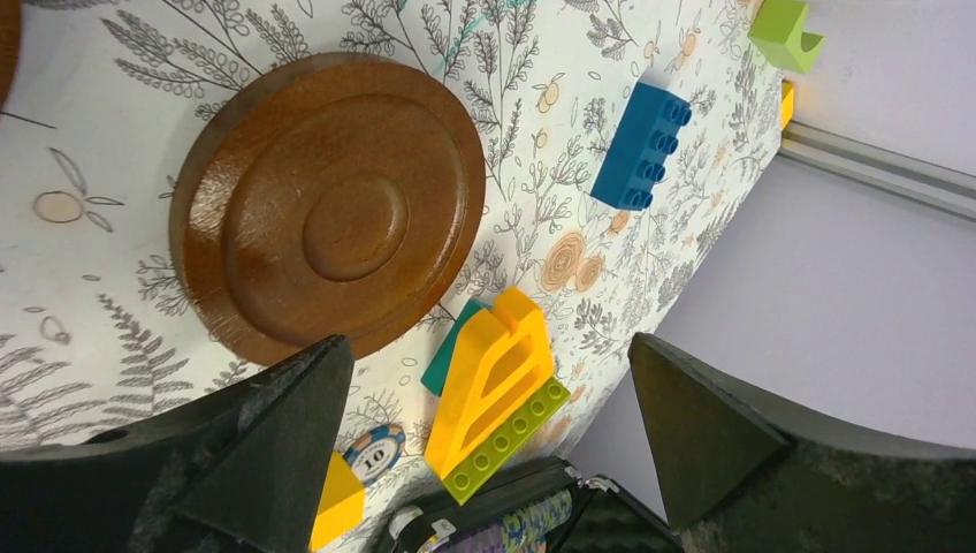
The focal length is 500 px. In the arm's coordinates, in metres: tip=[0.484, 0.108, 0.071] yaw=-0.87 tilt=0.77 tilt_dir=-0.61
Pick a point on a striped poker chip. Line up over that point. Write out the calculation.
Striped poker chip: at (374, 452)
Going straight down, the gripper lands at: (383, 260)
Gap right in the image ≈ -0.020 m
Gap up in the image ≈ -0.115 m
Image right, in the arm's axes = (cos(yaw), sin(yaw)) = (cos(-0.87), sin(-0.87)) = (0.645, -0.764)
Image up, in the arm's axes = (-sin(yaw), cos(yaw)) = (0.764, 0.645)
Move = gap right × image right + gap up × image up = -0.020 × (0.645, -0.764) + (-0.115) × (0.764, 0.645) = (-0.101, -0.059) m
Target = tip + move = (0.484, 0.108) + (-0.101, -0.059) = (0.383, 0.049) m
Distance to move = √((-0.101)² + (-0.059)²) = 0.117 m
Lined up before moving (within 0.02 m)? 0.117 ≥ 0.02, so no
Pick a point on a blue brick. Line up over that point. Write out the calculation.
Blue brick: at (641, 144)
Going straight down, the gripper lands at: (383, 260)
Gap right in the image ≈ 0.153 m
Gap up in the image ≈ -0.001 m
Image right, in the arm's axes = (cos(yaw), sin(yaw)) = (cos(-0.87), sin(-0.87)) = (0.645, -0.764)
Image up, in the arm's axes = (-sin(yaw), cos(yaw)) = (0.764, 0.645)
Move = gap right × image right + gap up × image up = 0.153 × (0.645, -0.764) + (-0.001) × (0.764, 0.645) = (0.098, -0.118) m
Target = tip + move = (0.484, 0.108) + (0.098, -0.118) = (0.582, -0.010) m
Distance to move = √(0.098² + (-0.118)²) = 0.153 m
Lined up before moving (within 0.02 m)? 0.153 ≥ 0.02, so no
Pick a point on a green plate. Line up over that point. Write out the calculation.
Green plate: at (508, 442)
Going straight down, the gripper lands at: (383, 260)
Gap right in the image ≈ 0.051 m
Gap up in the image ≈ -0.155 m
Image right, in the arm's axes = (cos(yaw), sin(yaw)) = (cos(-0.87), sin(-0.87)) = (0.645, -0.764)
Image up, in the arm's axes = (-sin(yaw), cos(yaw)) = (0.764, 0.645)
Move = gap right × image right + gap up × image up = 0.051 × (0.645, -0.764) + (-0.155) × (0.764, 0.645) = (-0.086, -0.139) m
Target = tip + move = (0.484, 0.108) + (-0.086, -0.139) = (0.398, -0.031) m
Distance to move = √((-0.086)² + (-0.139)²) = 0.163 m
Lined up before moving (within 0.02 m)? 0.163 ≥ 0.02, so no
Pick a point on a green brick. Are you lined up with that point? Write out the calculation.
Green brick: at (785, 31)
Going straight down, the gripper lands at: (383, 260)
Gap right in the image ≈ 0.295 m
Gap up in the image ≈ 0.032 m
Image right, in the arm's axes = (cos(yaw), sin(yaw)) = (cos(-0.87), sin(-0.87)) = (0.645, -0.764)
Image up, in the arm's axes = (-sin(yaw), cos(yaw)) = (0.764, 0.645)
Move = gap right × image right + gap up × image up = 0.295 × (0.645, -0.764) + 0.032 × (0.764, 0.645) = (0.215, -0.205) m
Target = tip + move = (0.484, 0.108) + (0.215, -0.205) = (0.699, -0.097) m
Distance to move = √(0.215² + (-0.205)²) = 0.297 m
Lined up (within 0.02 m)? 0.297 ≥ 0.02, so no
